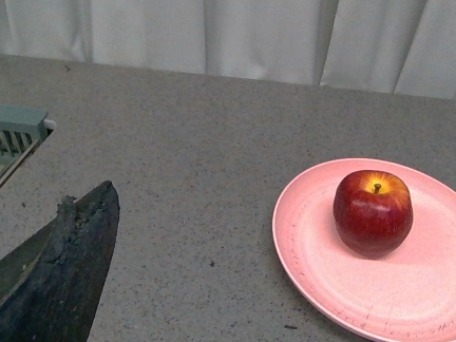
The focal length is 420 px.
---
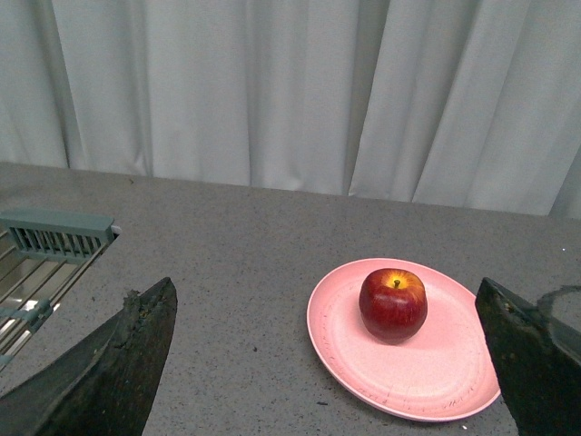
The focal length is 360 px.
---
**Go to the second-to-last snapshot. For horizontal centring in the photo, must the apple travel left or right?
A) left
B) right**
A)

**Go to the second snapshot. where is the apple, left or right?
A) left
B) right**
B)

